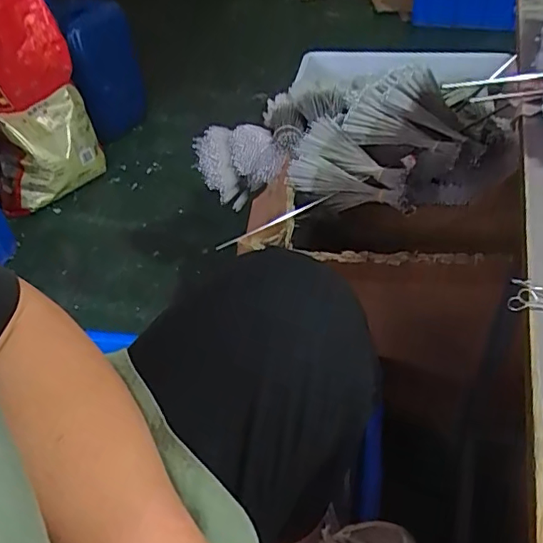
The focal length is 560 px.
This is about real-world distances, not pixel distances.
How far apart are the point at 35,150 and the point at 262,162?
2.403 feet

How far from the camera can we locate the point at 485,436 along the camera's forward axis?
994 millimetres

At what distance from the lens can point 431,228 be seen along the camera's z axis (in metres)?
1.066

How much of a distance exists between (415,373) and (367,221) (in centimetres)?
27.0

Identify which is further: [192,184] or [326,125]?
[192,184]

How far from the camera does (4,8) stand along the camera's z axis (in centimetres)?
139.6

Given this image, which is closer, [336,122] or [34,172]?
[336,122]

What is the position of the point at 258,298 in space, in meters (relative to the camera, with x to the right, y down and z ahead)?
(-0.031, 0.065, 1.316)

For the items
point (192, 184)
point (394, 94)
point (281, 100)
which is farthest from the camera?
point (192, 184)

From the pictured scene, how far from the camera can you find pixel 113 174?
1.672m

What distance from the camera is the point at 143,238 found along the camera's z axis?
1.491 metres

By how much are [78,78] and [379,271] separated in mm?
1238

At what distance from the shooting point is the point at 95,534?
0.858ft

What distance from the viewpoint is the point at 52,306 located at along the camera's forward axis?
35.1 centimetres

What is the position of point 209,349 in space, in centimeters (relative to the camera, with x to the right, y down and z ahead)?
(-15.1, 19.1, 136.0)

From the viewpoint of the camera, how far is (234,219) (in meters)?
1.429

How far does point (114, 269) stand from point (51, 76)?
1.798 ft

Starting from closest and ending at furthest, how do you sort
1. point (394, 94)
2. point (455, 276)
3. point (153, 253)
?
point (455, 276) → point (394, 94) → point (153, 253)

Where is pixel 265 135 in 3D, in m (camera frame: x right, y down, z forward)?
(-0.012, -0.262, 1.085)

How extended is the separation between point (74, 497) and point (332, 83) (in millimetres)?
989

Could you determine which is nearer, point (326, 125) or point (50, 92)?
point (326, 125)

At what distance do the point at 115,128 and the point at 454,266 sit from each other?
1266mm

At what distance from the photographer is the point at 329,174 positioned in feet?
2.984
